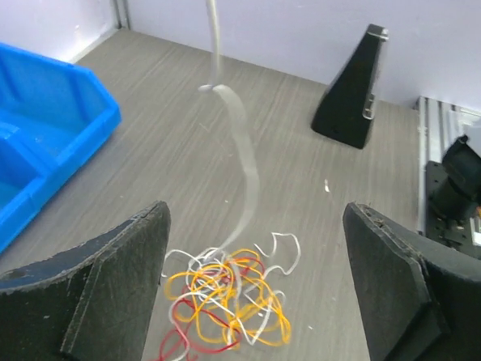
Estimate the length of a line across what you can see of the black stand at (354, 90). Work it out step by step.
Physical size ~ 20.5 cm
Edge pixels: (336, 140), (379, 27)
Size in pixels = sqrt((379 - 336)**2 + (140 - 27)**2) = 121 px
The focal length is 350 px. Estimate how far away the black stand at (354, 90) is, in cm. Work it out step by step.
Distance from the camera = focal length * physical size / size in pixels = 350 * 20.5 / 121 = 59.3 cm
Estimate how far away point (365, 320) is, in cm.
12.2
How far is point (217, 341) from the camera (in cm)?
39.9
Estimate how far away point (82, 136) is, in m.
0.508
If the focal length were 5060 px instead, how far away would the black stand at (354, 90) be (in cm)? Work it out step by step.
Distance from the camera = focal length * physical size / size in pixels = 5060 * 20.5 / 121 = 857.3 cm
